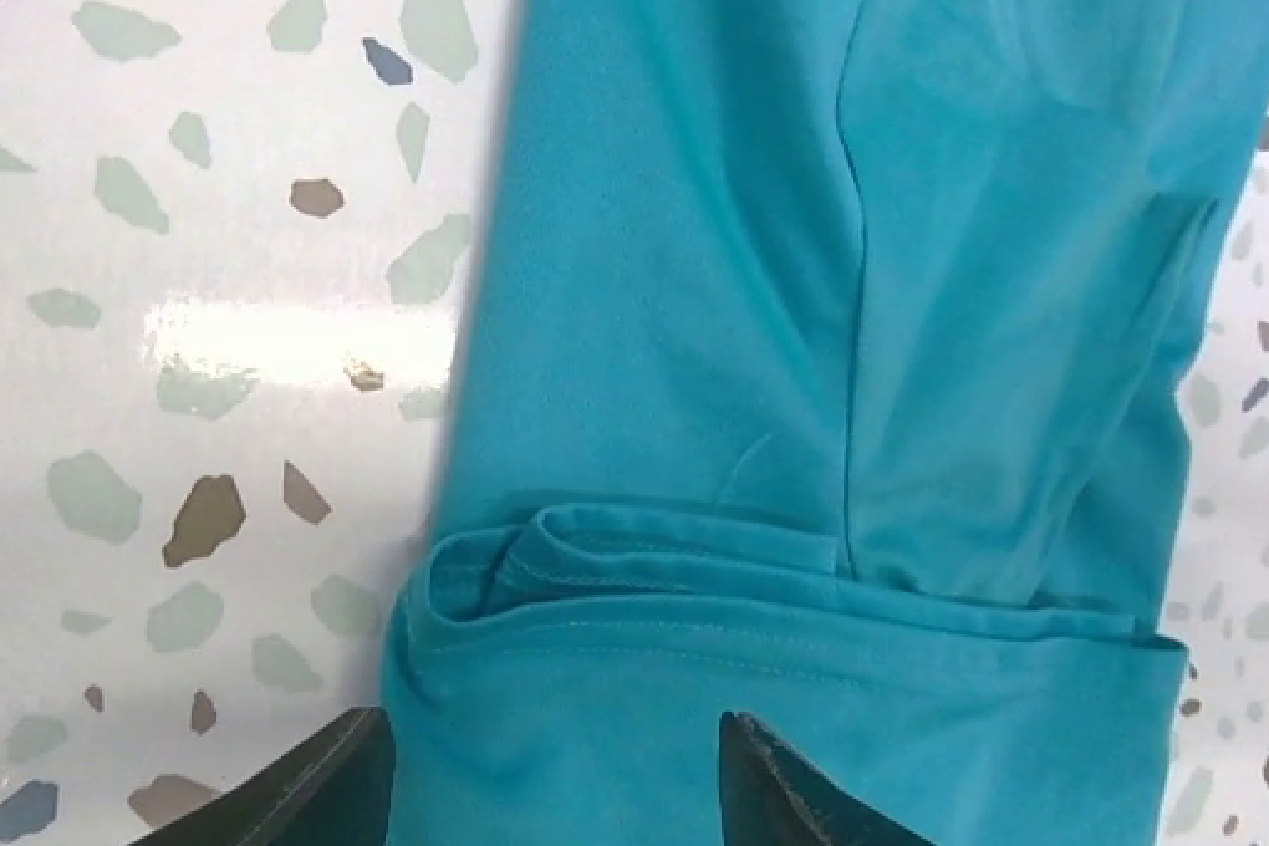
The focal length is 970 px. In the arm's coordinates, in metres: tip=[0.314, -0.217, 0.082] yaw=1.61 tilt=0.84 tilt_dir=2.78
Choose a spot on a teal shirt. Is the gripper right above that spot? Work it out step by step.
Teal shirt: at (819, 444)
Where the gripper would land: (444, 661)
Error right in the image: about 0.095 m
Error up in the image: about 0.048 m
Image right, in the arm's axes = (cos(yaw), sin(yaw)) = (cos(1.61), sin(1.61)) = (-0.039, 0.999)
Image up, in the arm's axes = (-sin(yaw), cos(yaw)) = (-0.999, -0.039)
Move = error right * image right + error up * image up = 0.095 * (-0.039, 0.999) + 0.048 * (-0.999, -0.039) = (-0.052, 0.093) m
New position = tip + move = (0.314, -0.217) + (-0.052, 0.093) = (0.262, -0.124) m
Distance to move = sqrt((-0.052)^2 + 0.093^2) = 0.107 m
Lined up (within 0.02 m)? 0.107 >= 0.02, so no
